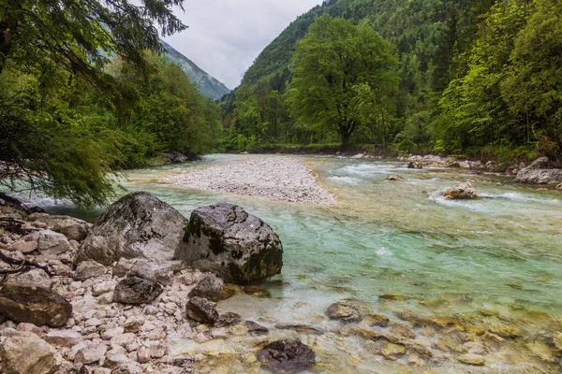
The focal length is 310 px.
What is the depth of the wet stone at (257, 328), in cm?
330.3
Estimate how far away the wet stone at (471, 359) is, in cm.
284.8
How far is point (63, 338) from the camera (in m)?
2.754
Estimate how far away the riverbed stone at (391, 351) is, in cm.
295.9
